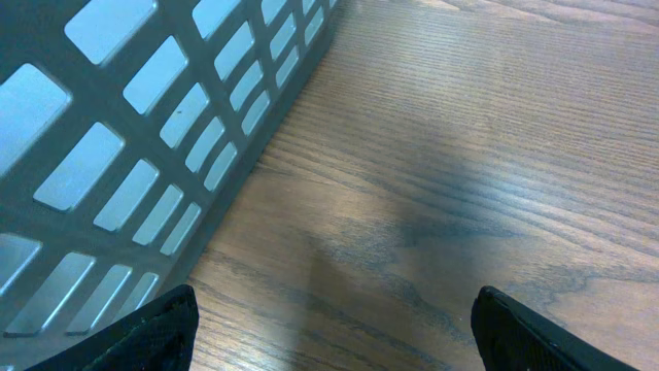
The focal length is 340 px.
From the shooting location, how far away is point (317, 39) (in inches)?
9.63

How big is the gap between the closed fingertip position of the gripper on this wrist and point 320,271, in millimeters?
96

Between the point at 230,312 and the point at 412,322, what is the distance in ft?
0.325

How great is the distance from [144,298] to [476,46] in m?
0.272

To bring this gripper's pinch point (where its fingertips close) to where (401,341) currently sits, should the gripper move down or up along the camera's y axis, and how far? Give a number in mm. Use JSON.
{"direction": "down", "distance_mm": 46}

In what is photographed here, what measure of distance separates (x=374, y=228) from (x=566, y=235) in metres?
0.108

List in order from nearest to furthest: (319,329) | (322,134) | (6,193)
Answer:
(6,193)
(319,329)
(322,134)

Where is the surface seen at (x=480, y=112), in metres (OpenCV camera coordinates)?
(0.100, -0.049, 0.225)

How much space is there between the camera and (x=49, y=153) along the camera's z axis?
93 mm

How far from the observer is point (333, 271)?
0.621ft

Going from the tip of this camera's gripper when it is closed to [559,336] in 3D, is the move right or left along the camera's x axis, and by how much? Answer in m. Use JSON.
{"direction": "right", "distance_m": 0.046}

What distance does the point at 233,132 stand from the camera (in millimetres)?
184

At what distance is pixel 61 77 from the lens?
0.089 m

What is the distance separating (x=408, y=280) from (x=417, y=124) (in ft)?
0.341

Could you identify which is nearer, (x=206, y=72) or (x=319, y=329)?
(x=206, y=72)

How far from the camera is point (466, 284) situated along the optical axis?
0.591 feet

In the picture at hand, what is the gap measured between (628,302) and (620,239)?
0.110ft

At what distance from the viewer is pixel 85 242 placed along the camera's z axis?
0.377ft

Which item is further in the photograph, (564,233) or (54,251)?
(564,233)

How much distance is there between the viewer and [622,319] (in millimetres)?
167

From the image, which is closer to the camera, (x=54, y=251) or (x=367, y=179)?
(x=54, y=251)

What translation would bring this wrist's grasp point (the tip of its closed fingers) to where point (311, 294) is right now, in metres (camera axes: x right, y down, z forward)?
(-0.010, 0.026, 0.090)

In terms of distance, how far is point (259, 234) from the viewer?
0.663 feet

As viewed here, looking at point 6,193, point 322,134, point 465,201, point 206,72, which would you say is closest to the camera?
point 6,193

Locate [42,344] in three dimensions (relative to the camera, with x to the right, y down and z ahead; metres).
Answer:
(-0.102, 0.056, 0.116)

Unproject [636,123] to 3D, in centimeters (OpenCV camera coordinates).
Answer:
(19.5, -4.0, 21.1)

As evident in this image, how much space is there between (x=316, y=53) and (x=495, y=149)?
14.4 cm
